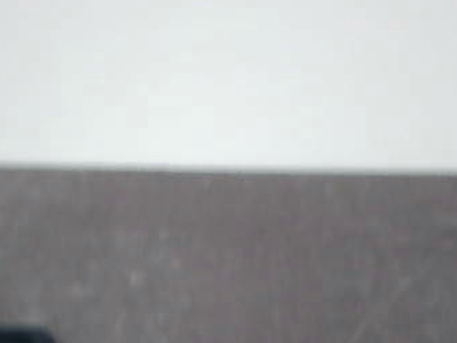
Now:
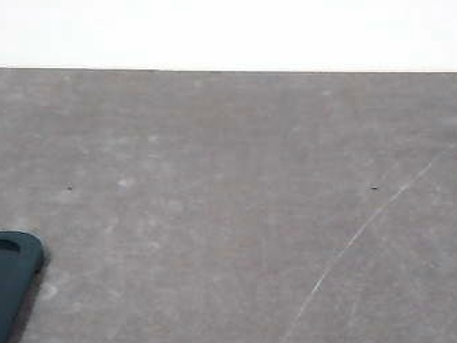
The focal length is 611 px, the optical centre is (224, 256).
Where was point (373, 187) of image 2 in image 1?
[374, 284]
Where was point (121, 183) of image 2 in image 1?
[132, 278]
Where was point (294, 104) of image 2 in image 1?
[297, 202]
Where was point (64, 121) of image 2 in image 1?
[79, 218]
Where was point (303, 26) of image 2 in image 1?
[305, 130]
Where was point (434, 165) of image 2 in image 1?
[432, 263]
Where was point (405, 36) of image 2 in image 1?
[402, 139]
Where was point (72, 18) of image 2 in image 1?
[90, 122]
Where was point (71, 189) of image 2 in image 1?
[83, 285]
